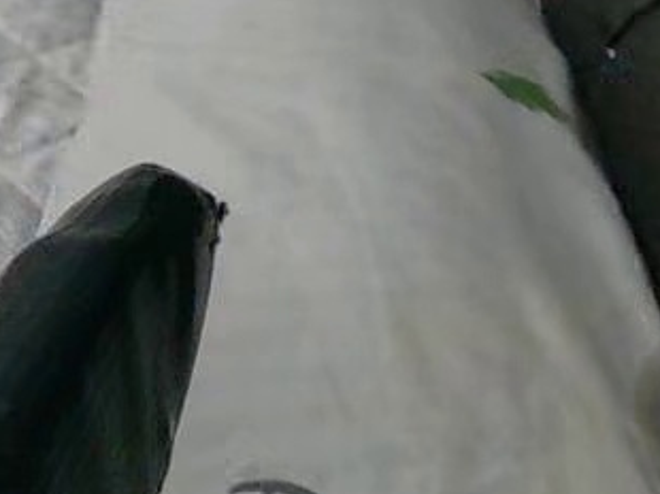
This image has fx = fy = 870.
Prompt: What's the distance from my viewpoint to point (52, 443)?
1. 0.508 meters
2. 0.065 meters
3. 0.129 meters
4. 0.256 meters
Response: 2. 0.065 meters

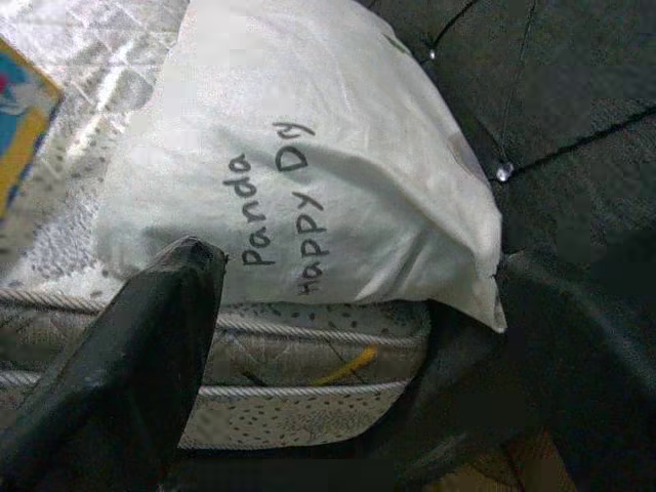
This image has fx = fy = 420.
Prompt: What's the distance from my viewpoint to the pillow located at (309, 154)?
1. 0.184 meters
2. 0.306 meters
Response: 2. 0.306 meters

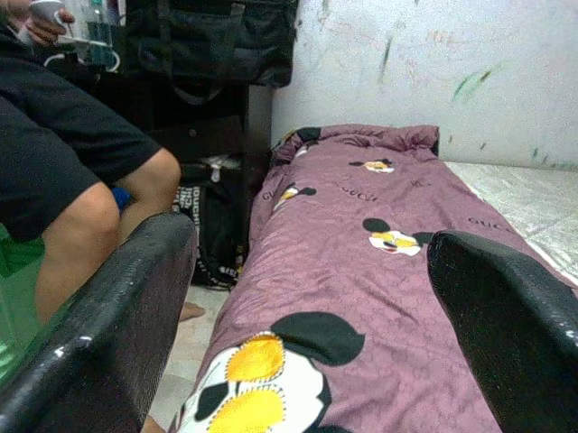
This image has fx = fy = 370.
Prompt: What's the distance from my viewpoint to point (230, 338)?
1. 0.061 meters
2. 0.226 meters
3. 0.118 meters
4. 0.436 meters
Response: 4. 0.436 meters

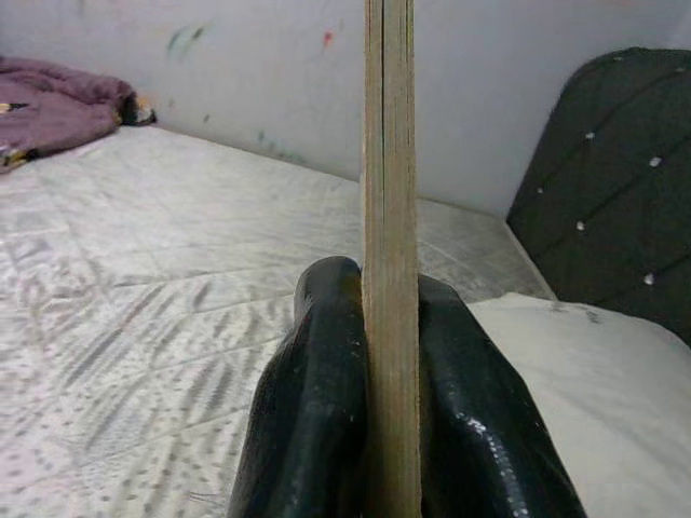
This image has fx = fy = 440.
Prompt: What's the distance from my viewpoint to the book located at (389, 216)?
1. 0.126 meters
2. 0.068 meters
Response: 2. 0.068 meters

